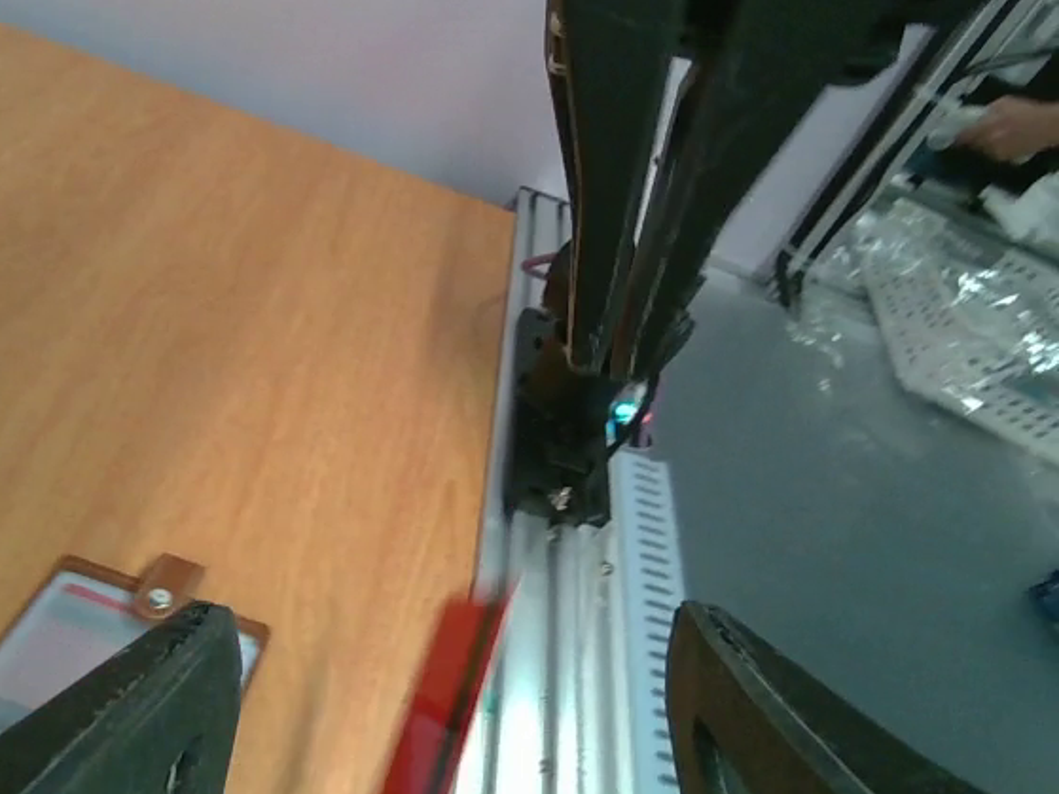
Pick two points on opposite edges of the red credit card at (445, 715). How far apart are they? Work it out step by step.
Physical span ~ 2.8 cm
Endpoints: (410, 703), (468, 723)
Apparent span = sqrt((468 - 410)**2 + (723 - 703)**2) = 61 px
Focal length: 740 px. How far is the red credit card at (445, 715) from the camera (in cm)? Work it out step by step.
Depth = focal length * physical span / apparent span = 740 * 2.8 / 61 = 34.0 cm
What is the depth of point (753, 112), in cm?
11.4
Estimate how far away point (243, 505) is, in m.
0.394
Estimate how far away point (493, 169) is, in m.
0.740
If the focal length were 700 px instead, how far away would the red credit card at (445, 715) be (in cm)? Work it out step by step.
Depth = focal length * physical span / apparent span = 700 * 2.8 / 61 = 32.1 cm
